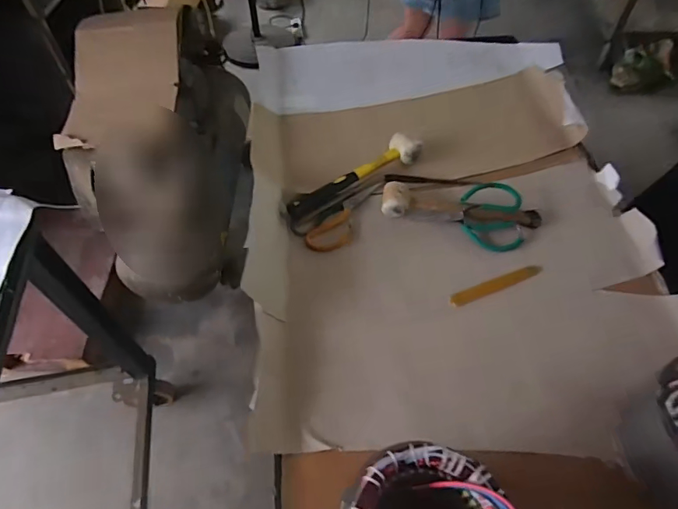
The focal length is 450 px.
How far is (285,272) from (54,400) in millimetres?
1194

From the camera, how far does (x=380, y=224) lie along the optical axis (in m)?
0.771

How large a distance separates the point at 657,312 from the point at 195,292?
1.208 meters

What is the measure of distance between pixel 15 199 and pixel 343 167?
586 mm

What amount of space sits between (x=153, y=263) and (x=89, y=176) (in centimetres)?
32.5

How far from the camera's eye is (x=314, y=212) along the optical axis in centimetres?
77.2

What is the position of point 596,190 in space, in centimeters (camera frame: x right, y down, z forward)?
(45.0, -11.2, 78.1)

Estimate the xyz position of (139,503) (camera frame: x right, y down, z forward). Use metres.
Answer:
(-0.471, 0.591, 1.098)

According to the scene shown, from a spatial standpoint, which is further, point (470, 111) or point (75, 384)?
point (75, 384)

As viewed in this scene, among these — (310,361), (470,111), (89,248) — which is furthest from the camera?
(89,248)

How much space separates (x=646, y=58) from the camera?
7.329 ft

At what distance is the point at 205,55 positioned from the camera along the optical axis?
5.696 feet

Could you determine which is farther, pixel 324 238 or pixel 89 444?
pixel 89 444

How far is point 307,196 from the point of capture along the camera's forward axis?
0.780m

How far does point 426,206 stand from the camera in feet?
2.524

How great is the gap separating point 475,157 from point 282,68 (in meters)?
0.495

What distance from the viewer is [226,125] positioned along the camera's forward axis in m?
1.869

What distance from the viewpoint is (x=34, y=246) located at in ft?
2.591

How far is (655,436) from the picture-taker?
1.514 ft

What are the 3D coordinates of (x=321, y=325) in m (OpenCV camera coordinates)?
(-0.024, 0.103, 0.665)

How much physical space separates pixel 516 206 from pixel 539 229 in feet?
0.195

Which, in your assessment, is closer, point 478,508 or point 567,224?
point 478,508

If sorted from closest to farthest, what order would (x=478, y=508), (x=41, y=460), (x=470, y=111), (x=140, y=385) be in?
(x=478, y=508) → (x=470, y=111) → (x=140, y=385) → (x=41, y=460)
